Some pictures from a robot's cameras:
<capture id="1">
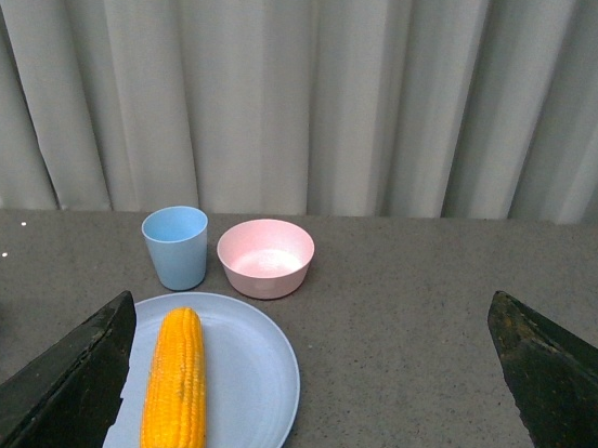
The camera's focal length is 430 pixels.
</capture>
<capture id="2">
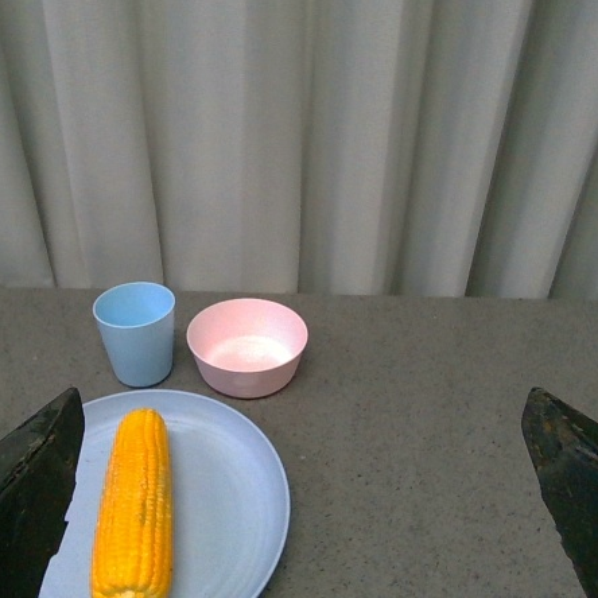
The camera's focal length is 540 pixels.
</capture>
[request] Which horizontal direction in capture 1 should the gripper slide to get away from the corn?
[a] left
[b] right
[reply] b
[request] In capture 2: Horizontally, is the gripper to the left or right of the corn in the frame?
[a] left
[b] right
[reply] b
